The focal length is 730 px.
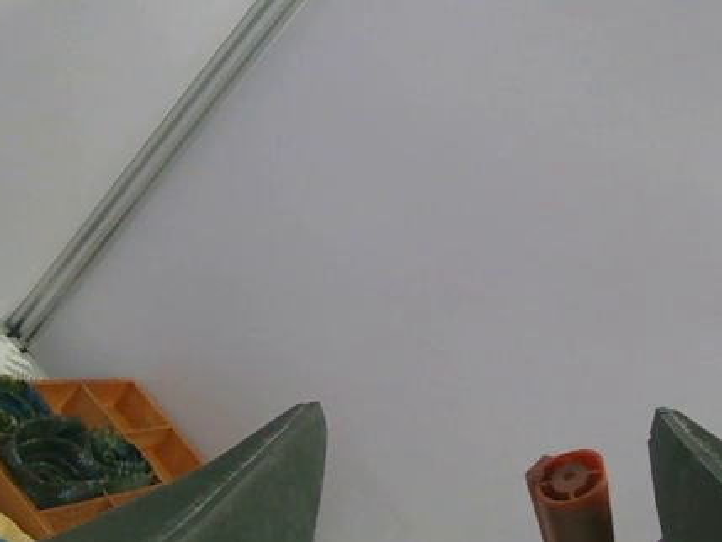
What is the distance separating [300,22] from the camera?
37.16 inches

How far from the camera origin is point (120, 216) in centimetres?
101.8

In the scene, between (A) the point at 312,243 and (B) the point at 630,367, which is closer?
(B) the point at 630,367

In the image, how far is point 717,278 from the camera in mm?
719

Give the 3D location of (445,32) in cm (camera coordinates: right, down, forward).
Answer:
(10.1, -27.8, 86.6)

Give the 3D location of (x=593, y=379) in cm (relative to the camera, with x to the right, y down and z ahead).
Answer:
(25.8, 12.0, 77.1)

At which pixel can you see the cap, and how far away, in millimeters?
[571,514], 112 millimeters

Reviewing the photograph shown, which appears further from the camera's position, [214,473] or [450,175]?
[450,175]

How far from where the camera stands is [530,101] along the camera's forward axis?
2.685ft

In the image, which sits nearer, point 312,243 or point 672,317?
point 672,317

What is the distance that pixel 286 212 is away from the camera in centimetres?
94.2

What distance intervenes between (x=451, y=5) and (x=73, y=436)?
0.628 meters

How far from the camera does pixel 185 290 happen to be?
0.989 meters

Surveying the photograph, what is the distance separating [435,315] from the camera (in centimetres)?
85.5

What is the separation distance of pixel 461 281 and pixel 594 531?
73.6 cm

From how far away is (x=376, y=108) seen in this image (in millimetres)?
899

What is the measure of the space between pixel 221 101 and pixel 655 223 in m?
0.564

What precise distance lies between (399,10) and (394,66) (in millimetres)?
65
